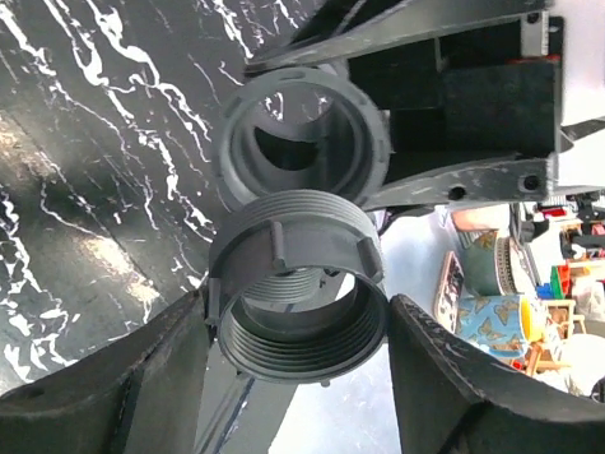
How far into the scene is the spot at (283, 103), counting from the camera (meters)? 0.558 meters
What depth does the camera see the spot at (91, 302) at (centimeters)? 33.8 centimeters
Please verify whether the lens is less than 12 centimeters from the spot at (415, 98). nope
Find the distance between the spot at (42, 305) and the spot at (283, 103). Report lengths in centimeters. 34.1 centimeters
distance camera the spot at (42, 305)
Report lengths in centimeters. 31.1 centimeters
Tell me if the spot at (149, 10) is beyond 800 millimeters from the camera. nope
